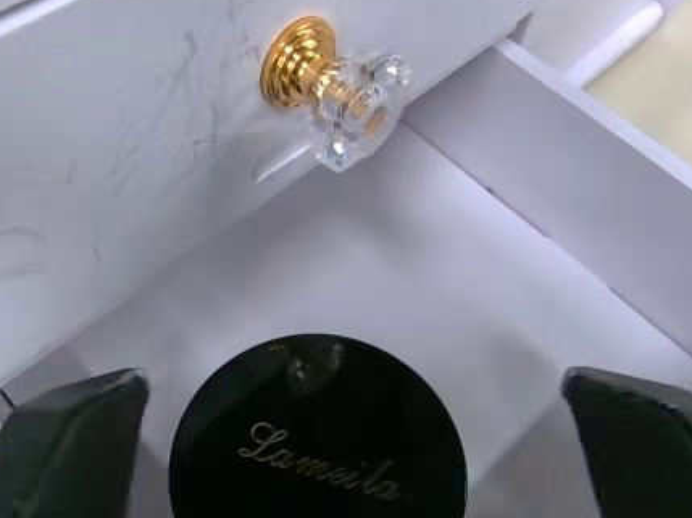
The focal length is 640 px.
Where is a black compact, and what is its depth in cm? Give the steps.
Position in the image: (318, 483)
Endpoints: (170, 481), (465, 481)
Size in pixels = 465 − 170 = 295 px
Physical size ≈ 5.0 cm
Depth = focal length × physical size ÷ size in pixels = 640 × 5.0 ÷ 295 = 10.8 cm
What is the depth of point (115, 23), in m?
0.070
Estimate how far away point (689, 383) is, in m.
0.153
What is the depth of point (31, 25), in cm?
6.4
